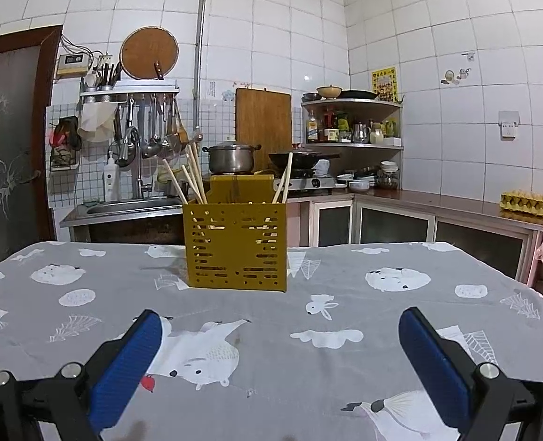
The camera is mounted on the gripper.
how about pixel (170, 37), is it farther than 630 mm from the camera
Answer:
yep
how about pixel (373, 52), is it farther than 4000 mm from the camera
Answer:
nope
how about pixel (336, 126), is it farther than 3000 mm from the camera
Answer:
nope
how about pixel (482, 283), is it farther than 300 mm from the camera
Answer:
yep
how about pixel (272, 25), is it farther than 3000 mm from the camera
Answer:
nope
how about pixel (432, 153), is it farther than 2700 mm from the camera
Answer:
nope
